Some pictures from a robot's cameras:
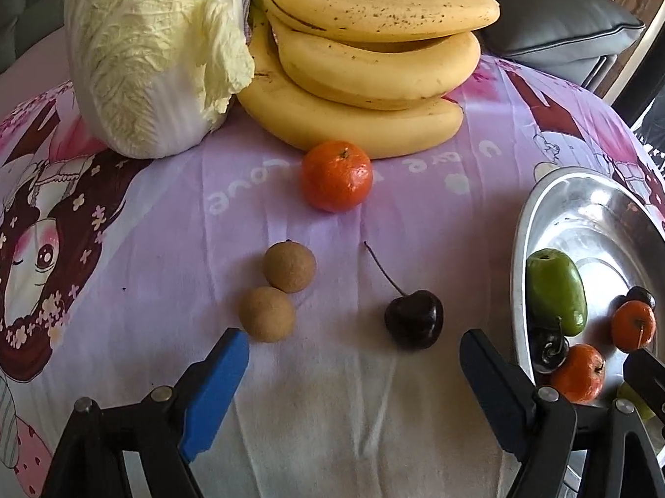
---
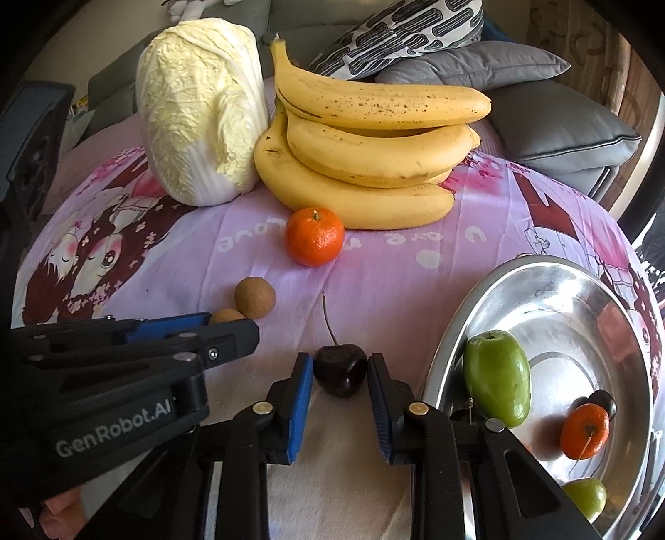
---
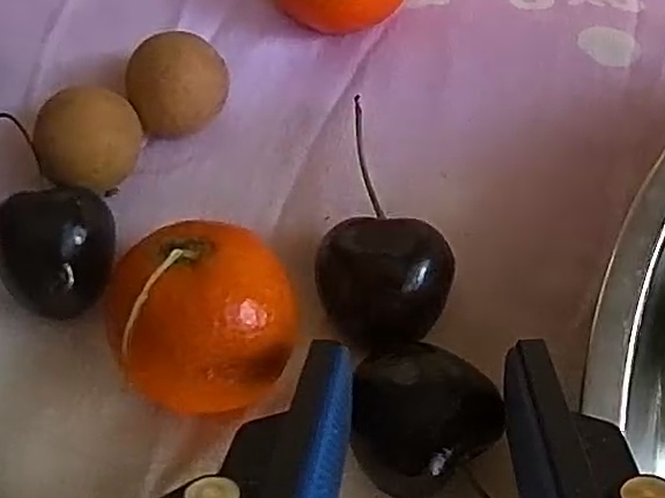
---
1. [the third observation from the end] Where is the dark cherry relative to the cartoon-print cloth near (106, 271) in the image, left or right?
right
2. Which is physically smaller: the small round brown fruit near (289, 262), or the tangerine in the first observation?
small round brown fruit
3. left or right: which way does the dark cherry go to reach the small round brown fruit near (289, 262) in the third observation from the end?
left
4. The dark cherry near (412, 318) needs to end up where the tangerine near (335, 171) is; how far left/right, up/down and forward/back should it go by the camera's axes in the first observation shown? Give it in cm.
3.6 to the left / 7.1 up / 1.6 forward
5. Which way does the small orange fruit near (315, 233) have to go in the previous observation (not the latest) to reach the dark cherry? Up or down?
down
